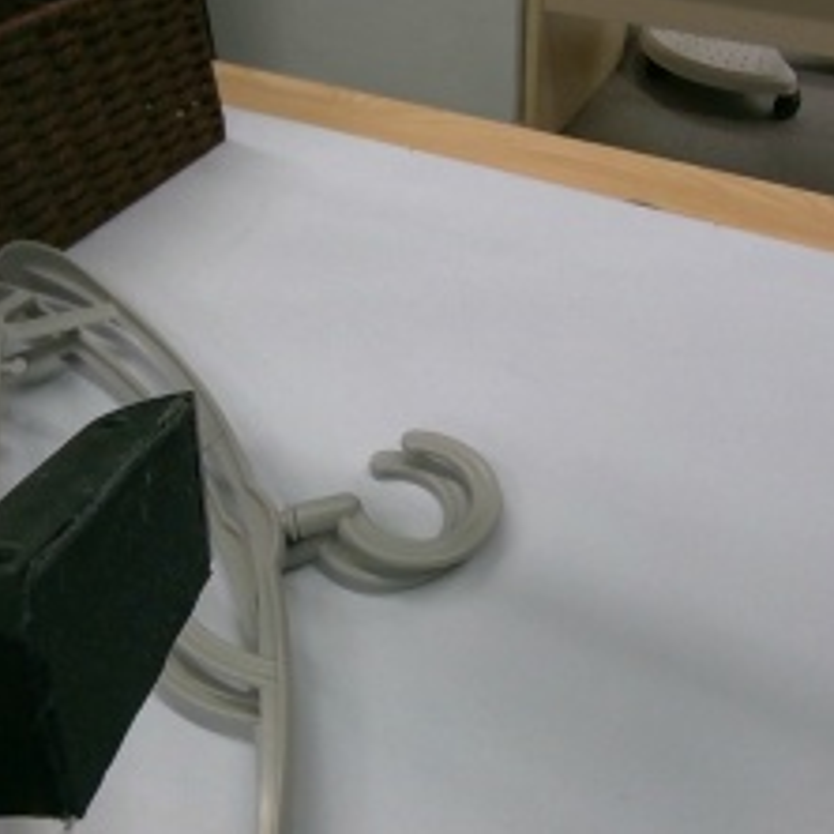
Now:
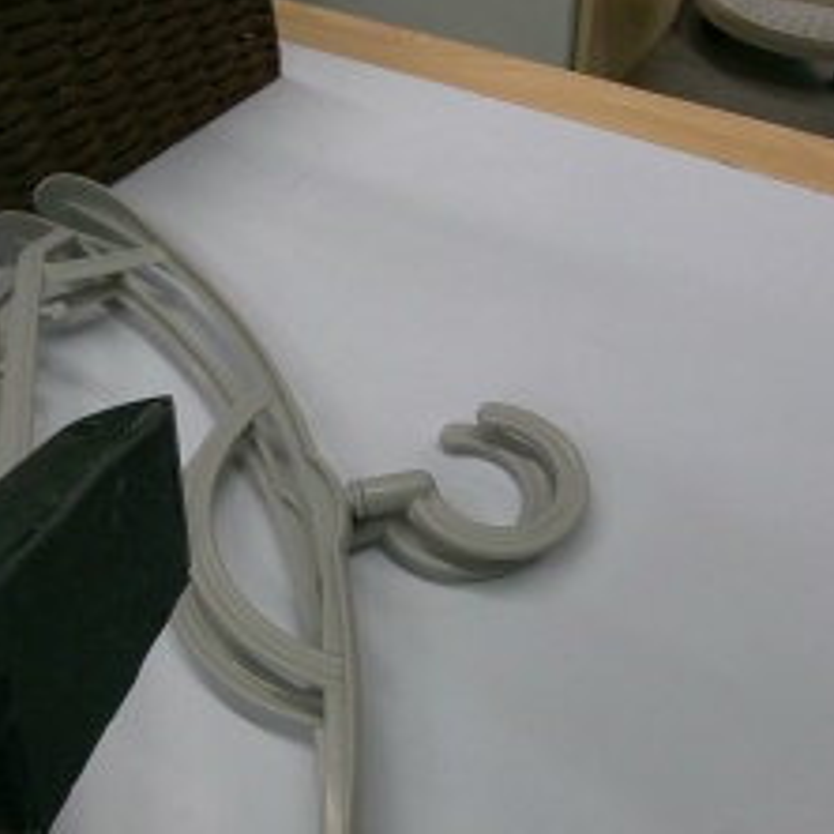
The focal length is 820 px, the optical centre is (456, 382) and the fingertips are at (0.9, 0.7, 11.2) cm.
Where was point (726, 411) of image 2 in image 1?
[629, 427]
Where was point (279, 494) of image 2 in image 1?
[222, 521]
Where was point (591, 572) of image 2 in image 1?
[507, 576]
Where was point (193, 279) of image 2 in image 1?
[143, 332]
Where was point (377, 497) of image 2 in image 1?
[308, 519]
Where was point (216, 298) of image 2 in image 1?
[164, 349]
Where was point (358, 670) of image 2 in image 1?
[291, 671]
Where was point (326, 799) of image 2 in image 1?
[262, 787]
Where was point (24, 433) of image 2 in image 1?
out of view
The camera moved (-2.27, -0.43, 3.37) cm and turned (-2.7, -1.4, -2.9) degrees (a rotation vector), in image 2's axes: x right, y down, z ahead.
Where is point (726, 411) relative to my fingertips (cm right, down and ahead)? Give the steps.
Same point in image 1: (629, 427)
Lens distortion: small
Corrected for the turn = (629, 427) rotated by (2.7, 1.4, 2.9) degrees = (648, 398)
Disparity in x = 648 - 726 = -78 px
Pixels from centre = 648 - 456 = 192 px
Depth = (focal length × move right - pixels from centre × move ahead) / disparity = (820 × (-2.27) - 192 × 3.37) / (-78) = (-1861.4 - 647.04) / (-78) = -2508.44 / (-78) = 32.2 cm
Right of the camera = (x - centre x) × depth / focal length = (726 - 456) × 32.2 / 820 = 10.6 cm
Down from the camera = (y - centre y) × depth / focal length = (411 - 382) × 32.2 / 820 = 1.1 cm
From the fingertips = (right, down, depth) - fingertips = (10.6, 1.1, 32.2) - (0.9, 0.7, 11.2) = (9.7, 0.4, 21.0) cm
Would the fingertips close on that exact spot? no
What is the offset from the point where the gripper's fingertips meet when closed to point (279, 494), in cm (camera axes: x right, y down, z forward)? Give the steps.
Same point in image 1: (222, 521)
Lens distortion: small
Corrected for the turn = (222, 521) rotated by (2.7, 1.4, 2.9) degrees = (239, 469)
Disparity in x = 239 - 279 = -40 px
Pixels from centre = 239 - 456 = -217 px
Depth = (focal length × move right - pixels from centre × move ahead) / disparity = (820 × (-2.27) - (-217) × 3.37) / (-40) = (-1861.4 - (-731.29)) / (-40) = -1130.11 / (-40) = 28.3 cm
Right of the camera = (x - centre x) × depth / focal length = (279 - 456) × 28.3 / 820 = -6.1 cm
Down from the camera = (y - centre y) × depth / focal length = (494 - 382) × 28.3 / 820 = 3.9 cm
From the fingertips = (right, down, depth) - fingertips = (-6.1, 3.9, 28.3) - (0.9, 0.7, 11.2) = (-7.0, 3.2, 17.1) cm
Would the fingertips close on that exact spot? no
